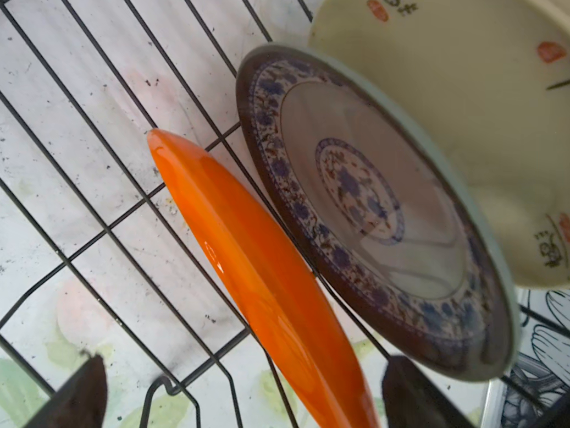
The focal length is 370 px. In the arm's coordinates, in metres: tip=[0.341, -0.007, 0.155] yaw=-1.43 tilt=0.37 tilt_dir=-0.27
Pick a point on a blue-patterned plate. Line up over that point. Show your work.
Blue-patterned plate: pixel (369, 207)
Spot straight below the gripper: (208, 221)
Error right in the picture ≈ 0.067 m
Error up in the picture ≈ 0.024 m
Picture right, in the arm's axes = (cos(yaw), sin(yaw)) = (cos(-1.43), sin(-1.43)) = (0.140, -0.990)
Picture up, in the arm's axes = (-sin(yaw), cos(yaw)) = (0.990, 0.140)
Move = error right * picture right + error up * picture up = 0.067 * (0.140, -0.990) + 0.024 * (0.990, 0.140) = (0.033, -0.063) m
Target = tip + move = (0.341, -0.007) + (0.033, -0.063) = (0.374, -0.070) m
Distance to move = sqrt(0.033^2 + (-0.063)^2) = 0.071 m
Lined up already (within 0.02 m)? 0.071 >= 0.02, so no
